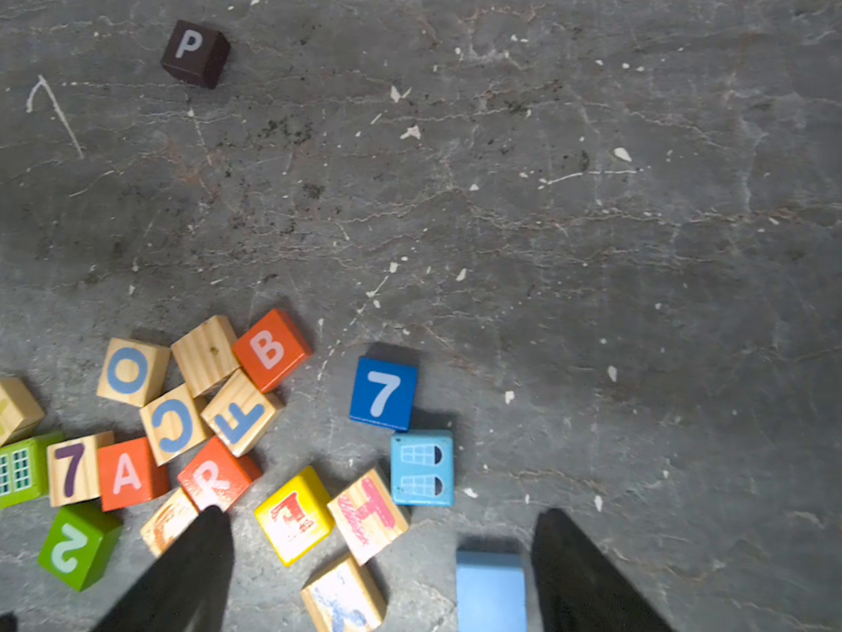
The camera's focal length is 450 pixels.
**Question:** The blue cube at [489, 577] stays where it is. Does the plain wooden block at [134, 372] need to be moved left or right to reach it?
**Answer:** Right.

**Question:** Would advancing the gripper 20 centimeters along its pointing direction carry the fingertips beyond the point level with the plain wooden block at [134, 372]? True or false?
**Answer:** True.

**Question:** Say whether the plain wooden block at [134, 372] appears up or down from the blue cube at [489, 577] in the image.
**Answer:** Up.

